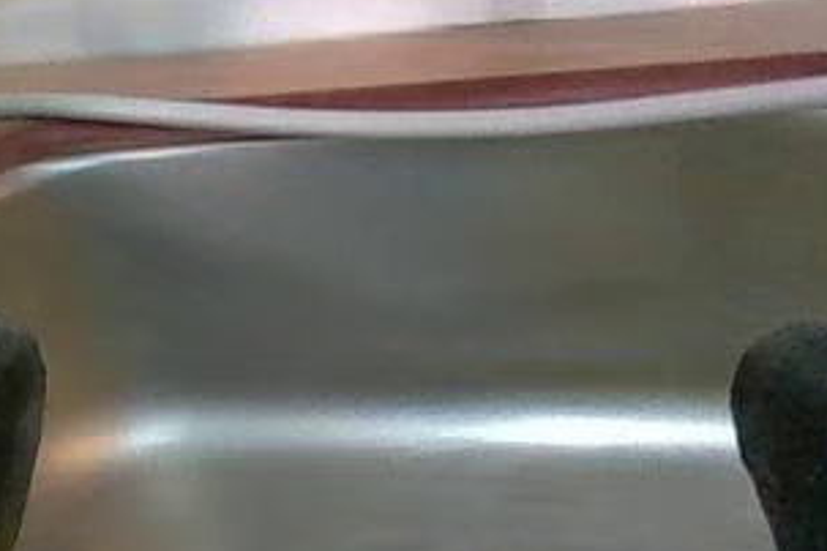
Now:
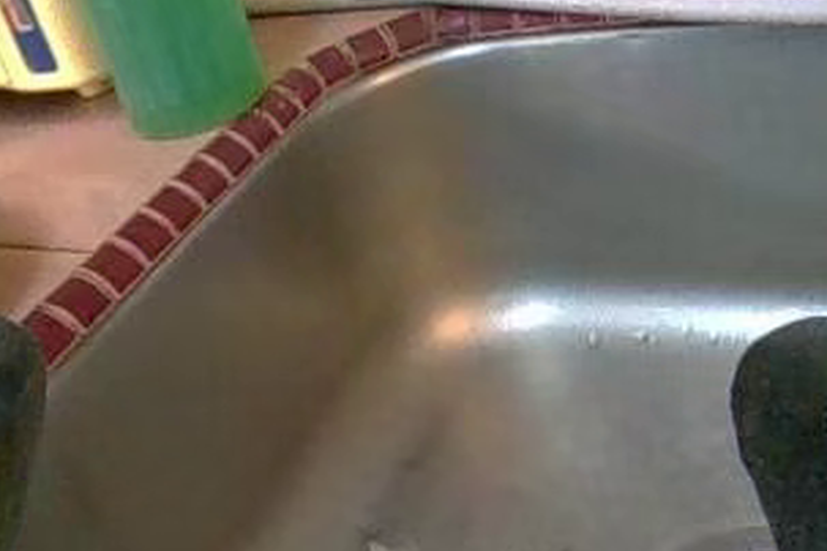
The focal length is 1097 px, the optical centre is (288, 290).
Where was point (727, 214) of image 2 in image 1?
[338, 324]
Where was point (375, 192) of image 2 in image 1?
out of view
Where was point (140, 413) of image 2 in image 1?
out of view
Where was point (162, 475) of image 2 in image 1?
out of view
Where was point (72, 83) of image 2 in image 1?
out of view
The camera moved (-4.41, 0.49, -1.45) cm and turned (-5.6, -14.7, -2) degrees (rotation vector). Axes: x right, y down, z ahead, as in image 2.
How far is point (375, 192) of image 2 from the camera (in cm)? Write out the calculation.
In image 1: out of view, so can't triangulate
Depth by eye ≈ 46.8 cm
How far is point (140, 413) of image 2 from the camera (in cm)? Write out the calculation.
In image 1: out of view, so can't triangulate
Depth by eye ≈ 37.0 cm
